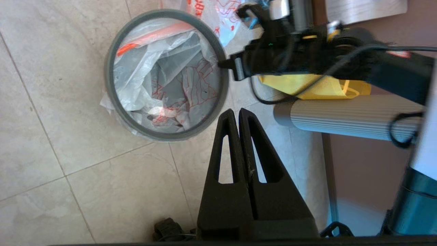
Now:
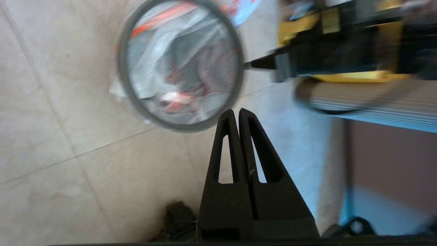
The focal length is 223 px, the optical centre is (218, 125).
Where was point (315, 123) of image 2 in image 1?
[295, 139]
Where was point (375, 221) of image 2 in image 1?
[358, 231]
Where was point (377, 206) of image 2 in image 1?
[359, 216]
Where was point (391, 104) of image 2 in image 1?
[357, 116]
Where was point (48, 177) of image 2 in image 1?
[36, 198]
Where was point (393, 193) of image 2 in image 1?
[371, 202]
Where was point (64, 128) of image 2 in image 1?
[54, 148]
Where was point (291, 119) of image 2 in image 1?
[273, 135]
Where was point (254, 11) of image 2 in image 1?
[233, 38]
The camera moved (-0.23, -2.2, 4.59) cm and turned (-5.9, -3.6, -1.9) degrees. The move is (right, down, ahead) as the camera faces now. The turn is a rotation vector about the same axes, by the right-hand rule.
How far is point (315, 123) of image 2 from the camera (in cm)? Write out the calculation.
Match in image 1: (295, 139)
Lens distortion: small
Without the rotation = (295, 139) rotated by (5.9, 3.6, 1.9) degrees = (311, 119)
Shift in x = 311 - 315 = -4 px, too small to triangulate
Depth by eye ≈ 104.6 cm
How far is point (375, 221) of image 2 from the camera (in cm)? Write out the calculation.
Match in image 1: (358, 231)
Lens distortion: small
Without the rotation = (358, 231) rotated by (5.9, 3.6, 1.9) degrees = (368, 212)
Shift in y = 212 - 221 = -9 px, too small to triangulate
Depth by eye ≈ 116.1 cm
